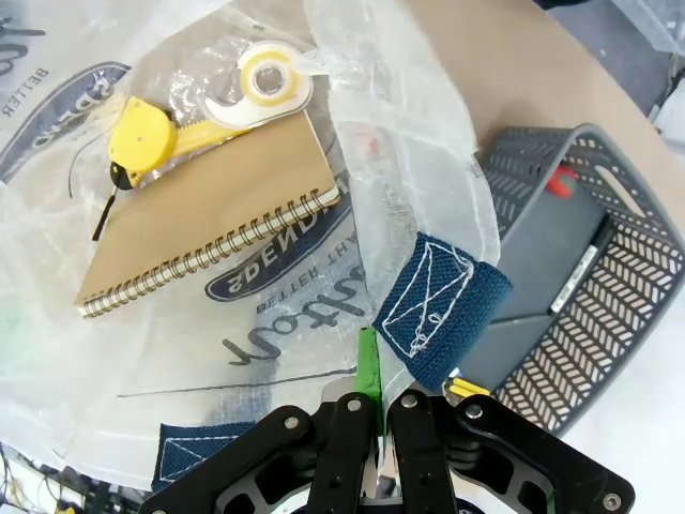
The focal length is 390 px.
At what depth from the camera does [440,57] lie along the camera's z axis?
318 millimetres

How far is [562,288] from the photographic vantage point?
39.2 cm

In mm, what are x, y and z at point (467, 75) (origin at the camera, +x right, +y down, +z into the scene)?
(122, -181, 322)

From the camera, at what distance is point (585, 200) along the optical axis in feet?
1.177

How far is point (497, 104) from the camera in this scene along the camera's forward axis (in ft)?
1.081

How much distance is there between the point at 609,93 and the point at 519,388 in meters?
0.357

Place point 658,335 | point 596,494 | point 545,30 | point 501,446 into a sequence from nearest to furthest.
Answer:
1. point 596,494
2. point 501,446
3. point 545,30
4. point 658,335

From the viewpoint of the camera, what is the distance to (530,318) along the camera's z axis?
1.318 feet

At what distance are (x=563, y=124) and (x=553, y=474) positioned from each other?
0.376 m

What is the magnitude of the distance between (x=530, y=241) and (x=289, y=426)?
36.0 cm

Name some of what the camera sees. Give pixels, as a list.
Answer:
- yellow gadget (145,135)
- tape roll (268,77)
- tan spiral notebook (203,225)

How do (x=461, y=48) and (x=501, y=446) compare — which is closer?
(x=501, y=446)

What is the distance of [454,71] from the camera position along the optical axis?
12.63 inches

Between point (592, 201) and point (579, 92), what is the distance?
119mm

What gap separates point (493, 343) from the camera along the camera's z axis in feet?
1.351

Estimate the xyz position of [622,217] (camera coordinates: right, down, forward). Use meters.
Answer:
(0.315, -0.056, 0.347)

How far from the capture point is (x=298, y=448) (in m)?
0.088

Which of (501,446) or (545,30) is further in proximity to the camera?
(545,30)
